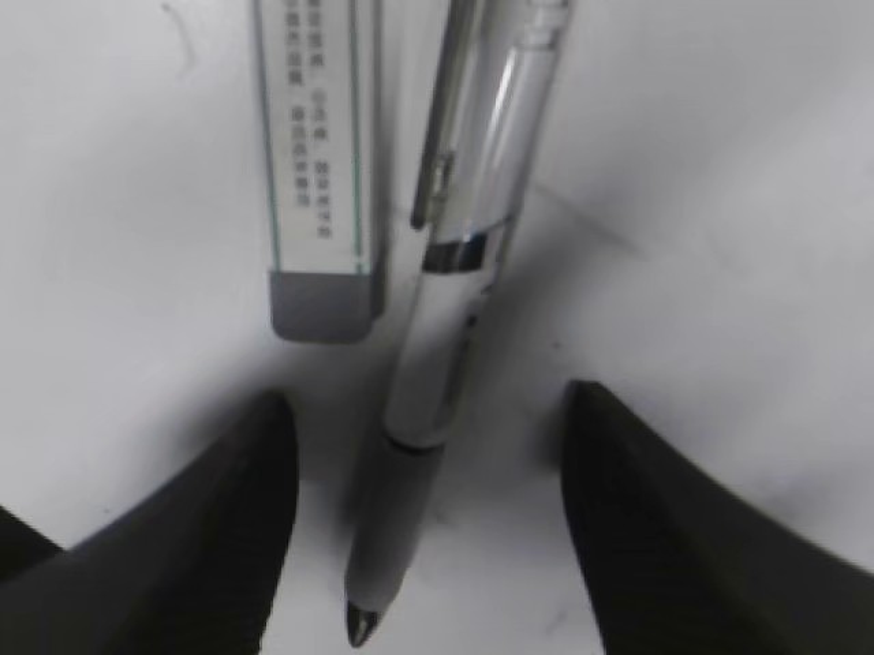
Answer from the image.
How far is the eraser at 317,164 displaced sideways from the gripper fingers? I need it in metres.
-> Left by 0.016 m.
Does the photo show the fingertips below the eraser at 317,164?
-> Yes.
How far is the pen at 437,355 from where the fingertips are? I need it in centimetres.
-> 2.2 cm.
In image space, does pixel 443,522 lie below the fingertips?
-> Yes.
